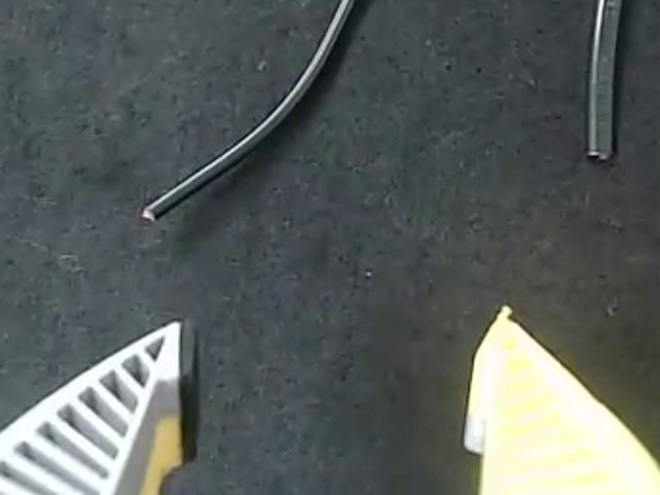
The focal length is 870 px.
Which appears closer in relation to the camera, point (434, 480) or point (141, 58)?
point (434, 480)

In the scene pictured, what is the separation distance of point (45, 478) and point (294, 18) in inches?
5.03

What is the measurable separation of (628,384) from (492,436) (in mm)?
69

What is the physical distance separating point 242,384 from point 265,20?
0.267 ft

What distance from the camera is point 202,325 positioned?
176 millimetres

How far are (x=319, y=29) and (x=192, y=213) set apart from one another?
0.05 meters

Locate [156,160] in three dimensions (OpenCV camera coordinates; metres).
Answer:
(-0.038, -0.019, 0.187)

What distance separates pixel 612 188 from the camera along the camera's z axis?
0.18m

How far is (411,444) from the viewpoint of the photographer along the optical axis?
0.550 ft

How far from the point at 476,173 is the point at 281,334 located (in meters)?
0.05

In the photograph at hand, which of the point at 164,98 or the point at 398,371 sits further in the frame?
the point at 164,98

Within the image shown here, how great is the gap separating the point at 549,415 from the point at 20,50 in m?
0.15

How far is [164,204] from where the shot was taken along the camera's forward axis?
17.5 centimetres

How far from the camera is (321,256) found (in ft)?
0.59

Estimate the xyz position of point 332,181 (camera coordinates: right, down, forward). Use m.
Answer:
(0.001, -0.014, 0.183)

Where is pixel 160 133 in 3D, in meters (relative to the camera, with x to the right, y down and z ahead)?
(-0.037, -0.025, 0.189)

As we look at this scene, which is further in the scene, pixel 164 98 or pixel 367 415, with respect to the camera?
pixel 164 98

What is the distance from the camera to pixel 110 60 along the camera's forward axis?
19.5 centimetres

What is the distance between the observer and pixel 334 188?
18.2 centimetres

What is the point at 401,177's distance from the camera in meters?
0.18

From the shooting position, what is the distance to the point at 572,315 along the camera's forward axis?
17.2 cm
